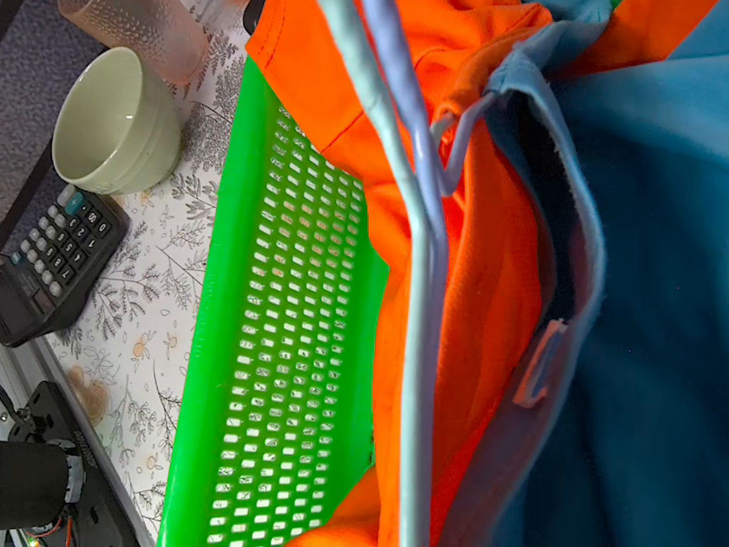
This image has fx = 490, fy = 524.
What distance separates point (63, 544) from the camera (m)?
I'd say 0.388 m.
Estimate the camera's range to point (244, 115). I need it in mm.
Somewhere near 281 mm.
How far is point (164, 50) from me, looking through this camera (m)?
About 0.476 m from the camera.
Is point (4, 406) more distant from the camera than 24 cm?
Yep
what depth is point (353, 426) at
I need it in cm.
29.4 cm from the camera.
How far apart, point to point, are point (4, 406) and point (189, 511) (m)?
Around 0.394 m, point to point.
